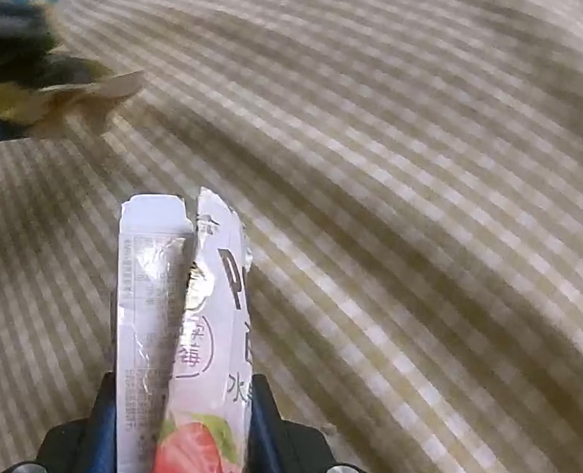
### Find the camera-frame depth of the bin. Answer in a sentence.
No bin in view, so I can't say.

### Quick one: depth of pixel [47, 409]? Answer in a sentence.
The camera sees pixel [47, 409] at a depth of 6.5 inches.

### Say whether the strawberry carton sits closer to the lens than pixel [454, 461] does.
Yep

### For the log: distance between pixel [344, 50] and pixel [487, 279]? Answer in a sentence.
From pixel [344, 50] to pixel [487, 279] it is 5.0 inches.

